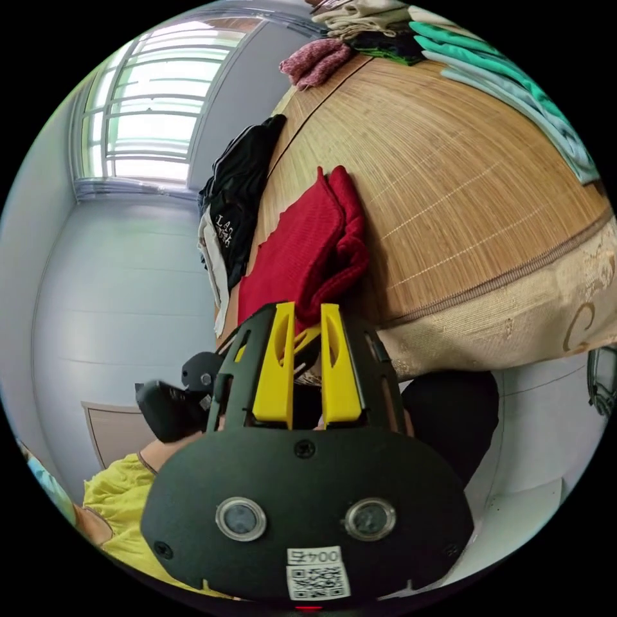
Behind the surface at 298,434, at a greater camera distance, sits the surface at 439,176, by 0.097 m.
The surface at 430,188 lies at a distance from the surface at 298,434 of about 0.275 m.
Of the two, the surface at 387,291 and the surface at 455,362, the farther is the surface at 387,291.
A straight line from the surface at 455,362 to the surface at 387,291 would be 0.122 m long.
The distance separating the surface at 439,176 and the surface at 350,204 is roughly 0.138 m.
